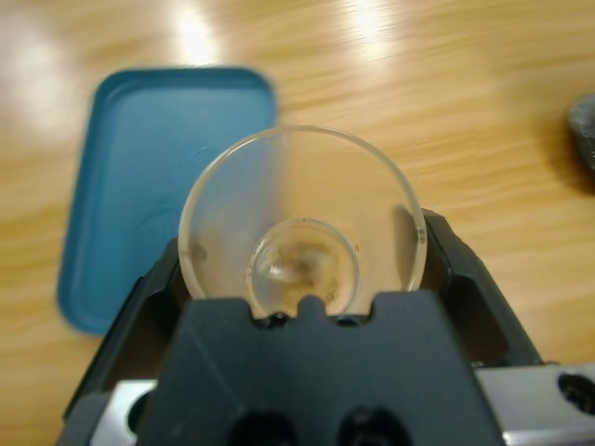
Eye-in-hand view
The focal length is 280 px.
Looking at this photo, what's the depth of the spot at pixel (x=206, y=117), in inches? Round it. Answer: Around 10 in.
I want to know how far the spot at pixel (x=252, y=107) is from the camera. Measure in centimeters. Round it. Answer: 25 cm from the camera.
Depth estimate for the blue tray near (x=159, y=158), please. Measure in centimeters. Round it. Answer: 24 cm from the camera.
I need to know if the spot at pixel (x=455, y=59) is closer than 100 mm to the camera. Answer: Nope
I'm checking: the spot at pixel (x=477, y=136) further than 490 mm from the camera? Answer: Nope
